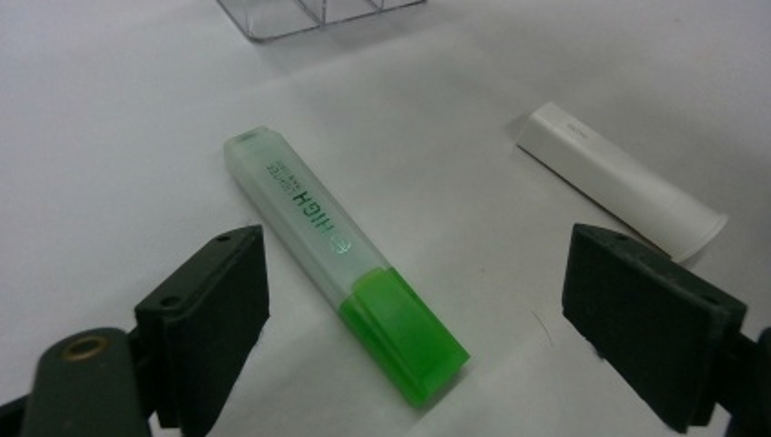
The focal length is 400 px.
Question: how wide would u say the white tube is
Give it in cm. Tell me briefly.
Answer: 2.4cm

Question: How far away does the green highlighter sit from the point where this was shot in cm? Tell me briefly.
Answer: About 13.4cm.

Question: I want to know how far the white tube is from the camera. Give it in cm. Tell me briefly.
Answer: Maybe 17.0cm.

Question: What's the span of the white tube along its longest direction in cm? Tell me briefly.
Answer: About 10.2cm, I think.

